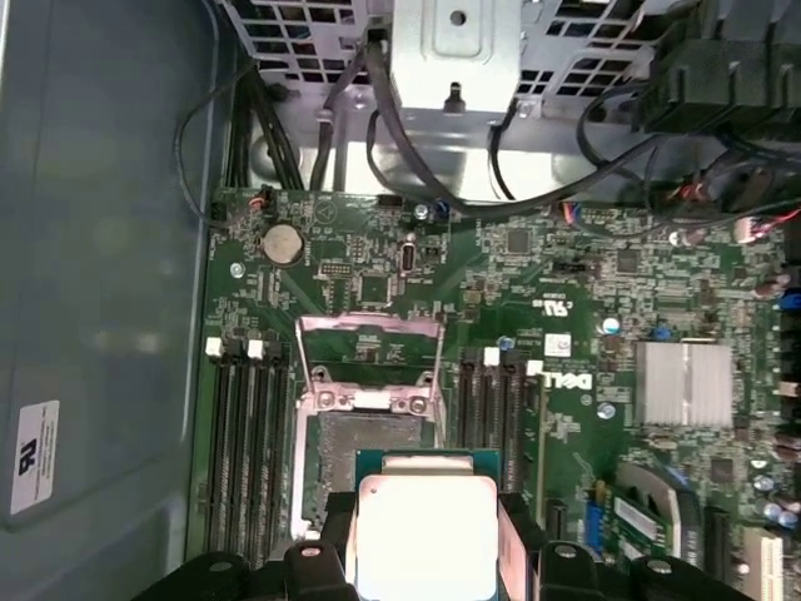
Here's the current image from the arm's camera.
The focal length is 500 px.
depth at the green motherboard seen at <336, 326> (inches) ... 10.1
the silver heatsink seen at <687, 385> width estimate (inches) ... 1.9
